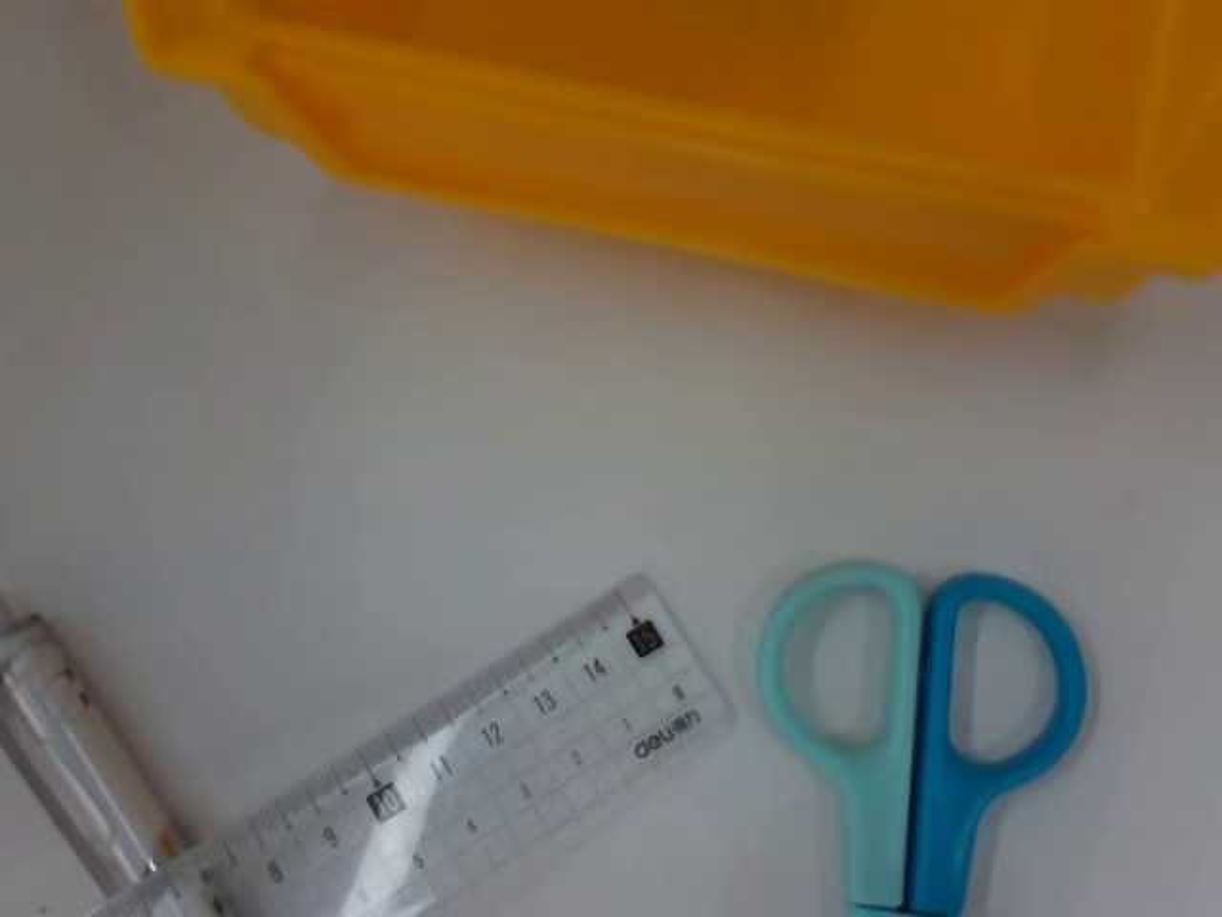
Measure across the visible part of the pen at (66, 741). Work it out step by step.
Physical size ≈ 1.6 cm
Endpoints: (21, 771), (103, 718)
Size in the image = sqrt((103 - 21)^2 + (771 - 718)^2) = 98 px
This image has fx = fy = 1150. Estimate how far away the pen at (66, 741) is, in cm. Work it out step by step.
Distance = focal length * physical size / size in the image = 1150 * 1.6 / 98 = 18.8 cm
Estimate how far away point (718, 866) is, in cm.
19.3
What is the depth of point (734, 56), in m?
0.210
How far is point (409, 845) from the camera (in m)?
0.195
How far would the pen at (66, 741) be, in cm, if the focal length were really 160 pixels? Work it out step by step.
Distance = focal length * physical size / size in the image = 160 * 1.6 / 98 = 2.6 cm
